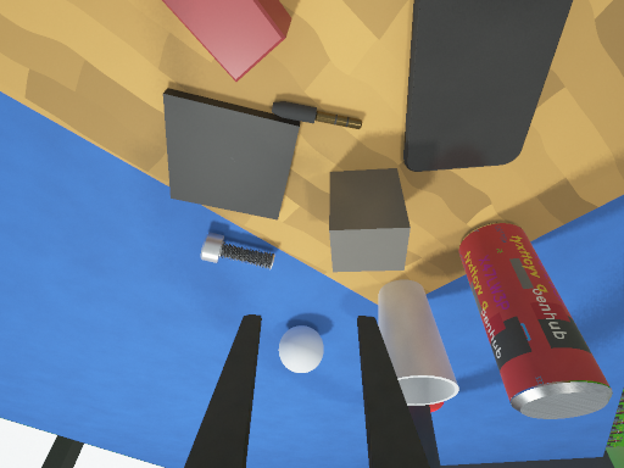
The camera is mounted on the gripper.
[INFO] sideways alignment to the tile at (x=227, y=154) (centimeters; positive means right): -5.8
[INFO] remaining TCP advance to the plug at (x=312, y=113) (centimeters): 13.5
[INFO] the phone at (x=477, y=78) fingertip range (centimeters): 16.5
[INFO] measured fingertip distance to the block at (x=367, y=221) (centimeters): 10.0
